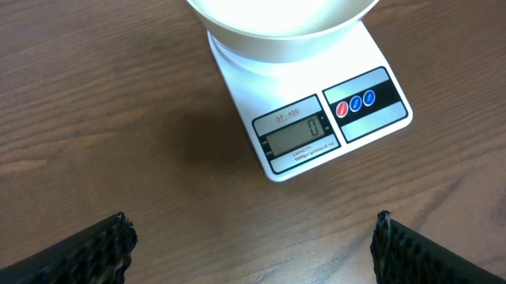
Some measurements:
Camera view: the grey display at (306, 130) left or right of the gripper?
Right

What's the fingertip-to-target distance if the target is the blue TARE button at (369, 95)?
Around 20.0 cm

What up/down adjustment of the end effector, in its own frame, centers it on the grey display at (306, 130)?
Down 2.2 cm

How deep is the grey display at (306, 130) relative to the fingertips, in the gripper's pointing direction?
Around 14.7 cm

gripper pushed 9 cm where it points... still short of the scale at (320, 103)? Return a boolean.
True

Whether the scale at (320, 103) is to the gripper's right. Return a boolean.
True

